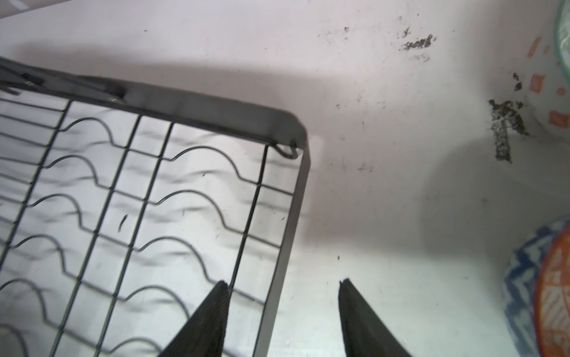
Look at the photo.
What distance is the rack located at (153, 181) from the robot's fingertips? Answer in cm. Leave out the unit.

16

